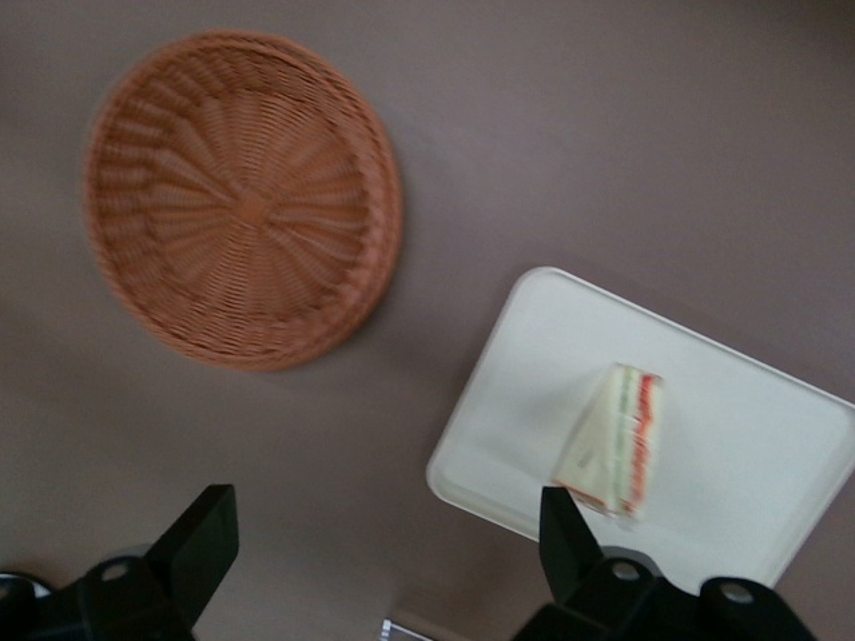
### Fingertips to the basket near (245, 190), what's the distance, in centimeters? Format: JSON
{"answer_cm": 41.0}

